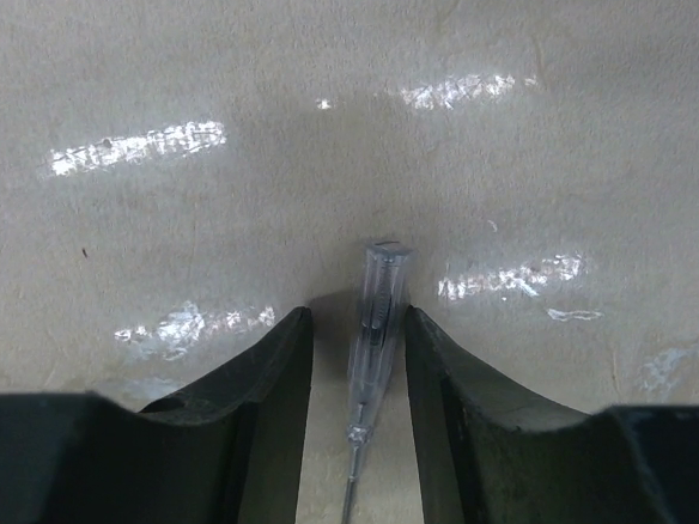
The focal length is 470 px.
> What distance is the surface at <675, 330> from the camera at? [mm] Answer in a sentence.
From the look of it, the surface at <675, 330> is 152 millimetres from the camera.
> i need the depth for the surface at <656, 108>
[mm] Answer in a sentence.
The range from the camera to the surface at <656, 108> is 135 millimetres.
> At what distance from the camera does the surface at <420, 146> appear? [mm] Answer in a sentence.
The z-distance from the camera to the surface at <420, 146> is 139 millimetres.
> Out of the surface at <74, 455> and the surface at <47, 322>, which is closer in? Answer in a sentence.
Between the surface at <74, 455> and the surface at <47, 322>, the lens is nearest to the surface at <74, 455>.
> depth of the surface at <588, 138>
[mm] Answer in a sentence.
In this image, the depth of the surface at <588, 138> is roughly 137 millimetres.
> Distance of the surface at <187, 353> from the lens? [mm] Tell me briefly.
The surface at <187, 353> is at a depth of 156 millimetres.
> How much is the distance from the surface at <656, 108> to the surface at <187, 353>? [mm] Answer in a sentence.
A string stretched from the surface at <656, 108> to the surface at <187, 353> would measure 164 millimetres.
